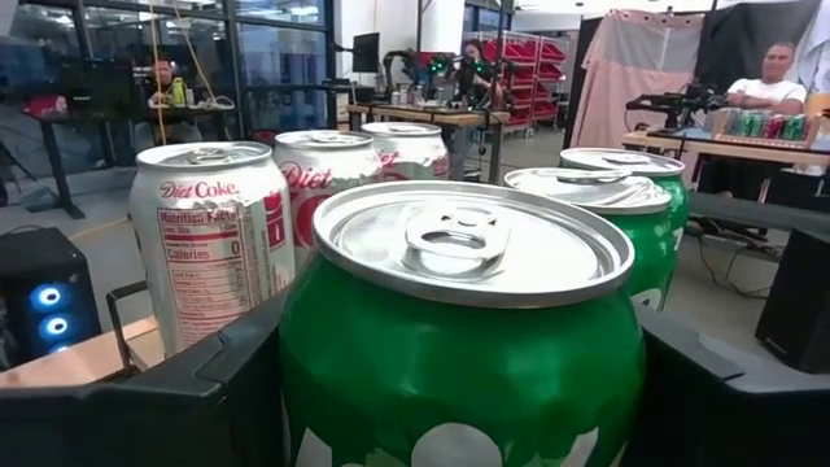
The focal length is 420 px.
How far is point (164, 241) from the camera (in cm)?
16.4
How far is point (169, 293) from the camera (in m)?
0.173
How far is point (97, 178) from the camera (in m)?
3.636
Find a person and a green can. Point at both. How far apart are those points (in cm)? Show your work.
Person: pixel (776, 79), depth ≈ 299.4 cm
Green can: pixel (462, 350), depth ≈ 5.7 cm
Difference in the image plane ≈ 283.0 cm
Depth difference = 299.4 − 5.7 = 293.7 cm
Straight-line distance = √(difference in the image plane² + depth difference²) = √(283.0² + 293.7²) = 407.9 cm
